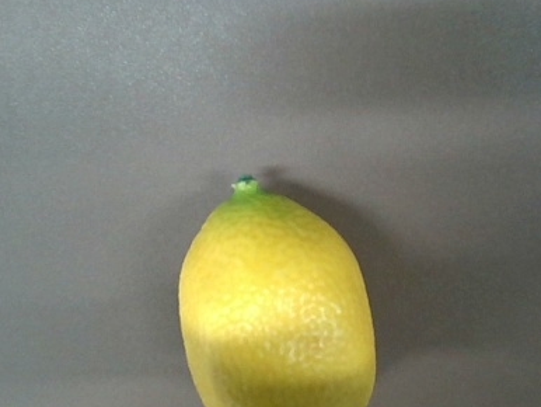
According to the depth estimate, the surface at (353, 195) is 0.20 meters from the camera.
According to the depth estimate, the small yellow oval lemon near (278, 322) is 0.15 meters from the camera.
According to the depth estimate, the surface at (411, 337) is 0.21 meters from the camera.
